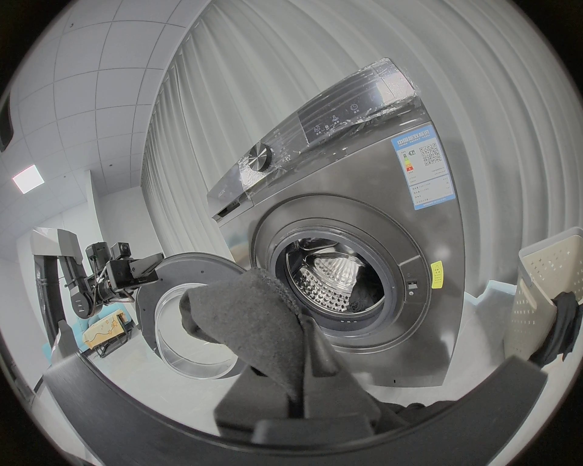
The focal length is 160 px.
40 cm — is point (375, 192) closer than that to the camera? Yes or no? Yes
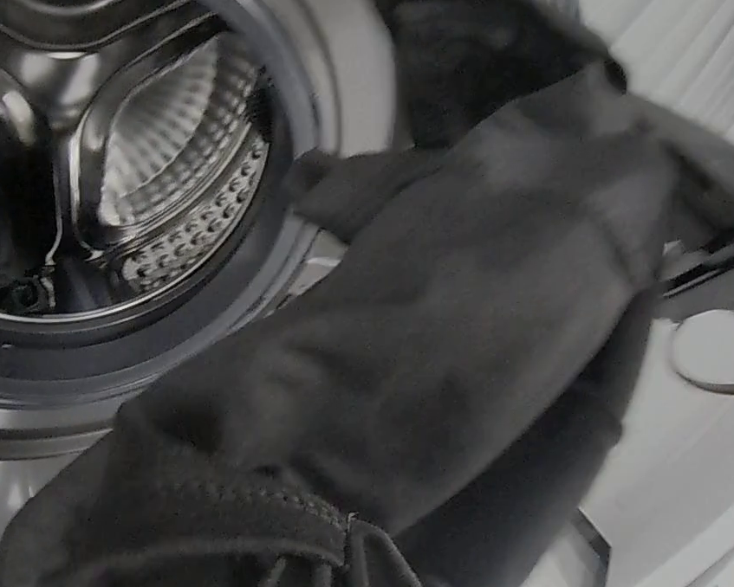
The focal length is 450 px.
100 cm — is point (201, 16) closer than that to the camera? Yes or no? Yes
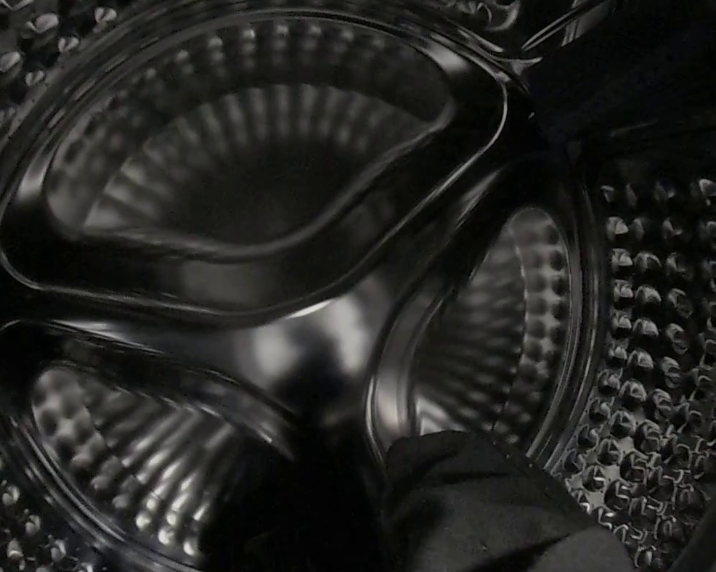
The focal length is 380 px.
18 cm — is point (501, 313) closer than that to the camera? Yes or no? No
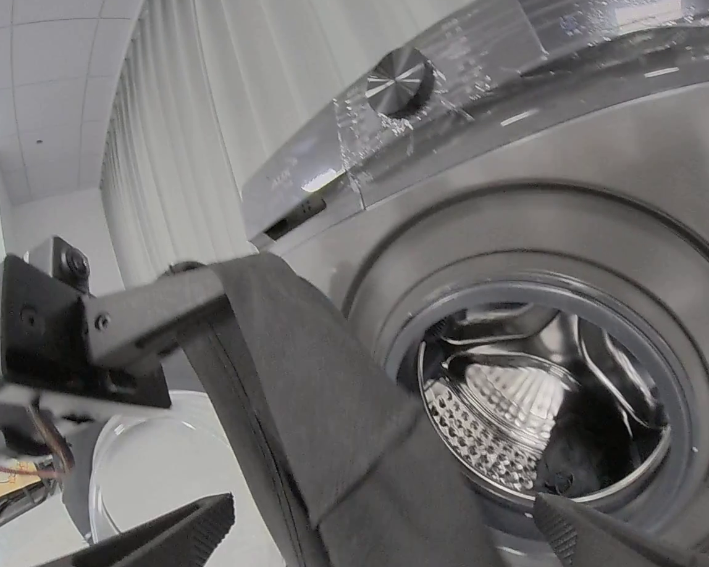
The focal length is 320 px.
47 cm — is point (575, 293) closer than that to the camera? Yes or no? Yes
